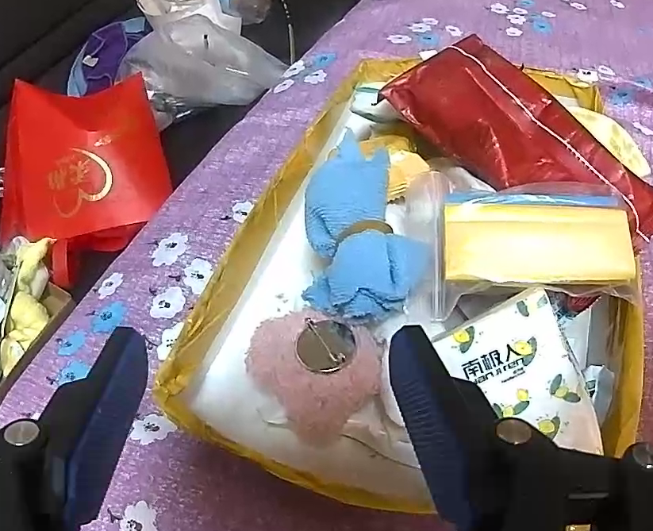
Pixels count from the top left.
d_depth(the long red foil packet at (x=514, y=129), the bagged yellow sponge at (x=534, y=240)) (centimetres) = 4.6
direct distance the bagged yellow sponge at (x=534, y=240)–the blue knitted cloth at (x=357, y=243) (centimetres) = 7.0
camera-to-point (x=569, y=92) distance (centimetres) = 30.8
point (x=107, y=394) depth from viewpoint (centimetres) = 8.9
